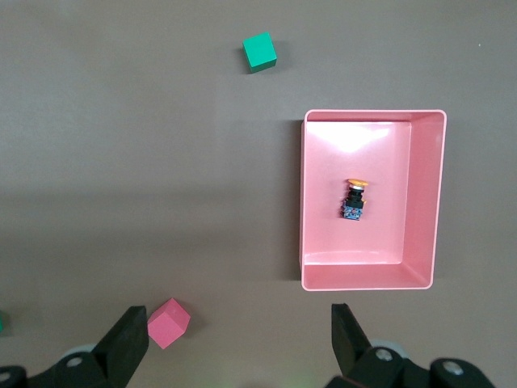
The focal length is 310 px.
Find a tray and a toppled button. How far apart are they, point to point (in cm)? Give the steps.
Tray: at (424, 195), depth ≈ 59.7 cm
Toppled button: at (355, 200), depth ≈ 61.5 cm
Gap across the image ≈ 12.9 cm
Depth gap = 61.5 - 59.7 = 1.8 cm
Total distance = √(gap across the image² + depth gap²) = √(12.9² + 1.8²) = 13.0 cm
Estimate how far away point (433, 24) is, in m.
0.58
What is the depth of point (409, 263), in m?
0.64
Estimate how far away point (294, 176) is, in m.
0.63
